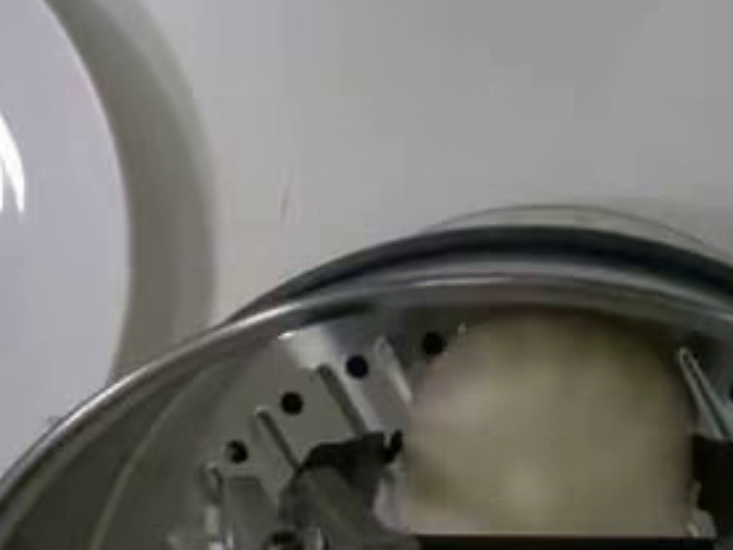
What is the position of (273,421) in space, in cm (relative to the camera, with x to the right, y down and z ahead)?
(-2.6, 4.4, 26.9)

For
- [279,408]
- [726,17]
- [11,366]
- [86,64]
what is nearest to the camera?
[279,408]

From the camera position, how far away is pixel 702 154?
359 mm

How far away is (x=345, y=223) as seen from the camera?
403 millimetres

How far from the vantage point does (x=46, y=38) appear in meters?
0.398

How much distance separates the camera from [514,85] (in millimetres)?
375

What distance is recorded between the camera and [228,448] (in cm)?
27.6

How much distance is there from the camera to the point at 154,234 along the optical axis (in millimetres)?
424

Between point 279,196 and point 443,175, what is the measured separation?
0.076 metres

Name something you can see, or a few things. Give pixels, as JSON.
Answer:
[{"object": "steamed baozi", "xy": [538, 421]}]

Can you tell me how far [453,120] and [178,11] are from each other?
0.436 feet

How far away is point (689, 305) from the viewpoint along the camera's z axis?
0.604 feet

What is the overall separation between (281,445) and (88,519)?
62 millimetres

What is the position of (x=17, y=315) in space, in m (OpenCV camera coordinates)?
(-0.161, 0.019, 0.439)

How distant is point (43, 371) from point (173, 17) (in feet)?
0.572

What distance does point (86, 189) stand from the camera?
1.344ft

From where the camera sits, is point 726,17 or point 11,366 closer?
point 726,17
